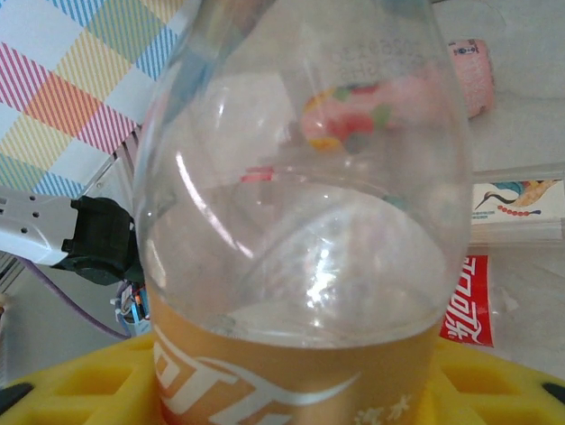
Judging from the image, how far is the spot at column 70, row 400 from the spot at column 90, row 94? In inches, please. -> ~25.9 inches.
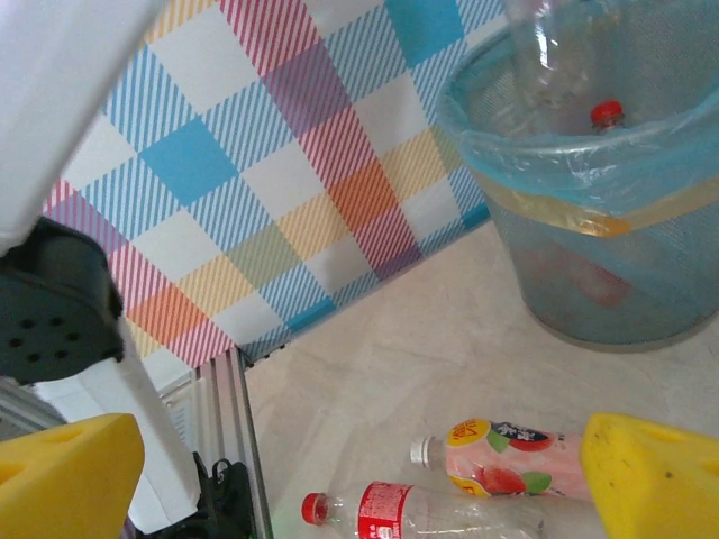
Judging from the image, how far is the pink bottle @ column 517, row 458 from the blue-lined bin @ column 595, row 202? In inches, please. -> ~8.9 inches.
